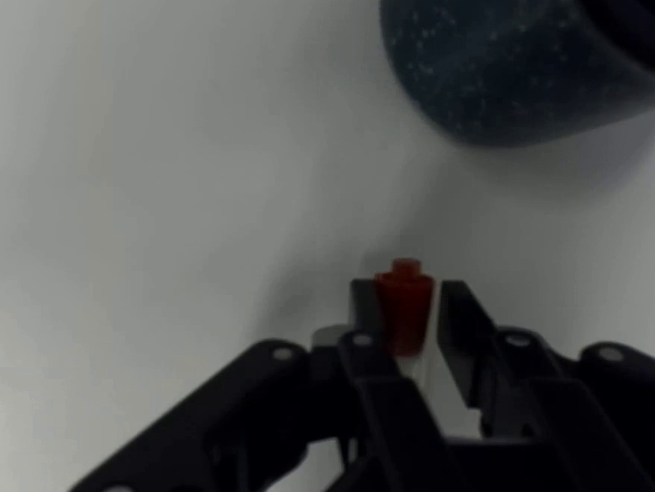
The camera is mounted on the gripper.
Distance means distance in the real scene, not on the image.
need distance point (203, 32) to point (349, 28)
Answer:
5.1 cm.
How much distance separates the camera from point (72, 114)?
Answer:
16.7 cm.
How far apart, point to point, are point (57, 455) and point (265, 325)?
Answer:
7.4 cm.
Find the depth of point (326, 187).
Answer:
19.1 cm.
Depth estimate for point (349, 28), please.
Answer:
19.5 cm.
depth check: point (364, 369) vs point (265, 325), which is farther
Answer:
Point (265, 325).
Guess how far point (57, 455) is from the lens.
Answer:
16.2 cm.
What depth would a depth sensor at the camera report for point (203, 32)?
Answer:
18.0 cm.
